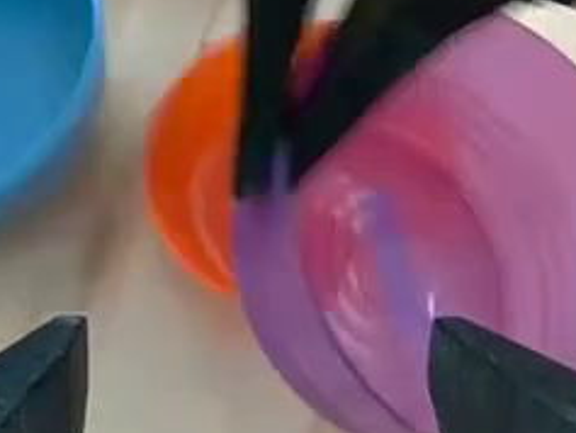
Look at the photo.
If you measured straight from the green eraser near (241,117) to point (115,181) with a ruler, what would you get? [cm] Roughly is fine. Can't see any green eraser.
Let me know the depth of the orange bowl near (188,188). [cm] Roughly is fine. 33 cm.
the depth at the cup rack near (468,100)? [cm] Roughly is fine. Can't see any cup rack.
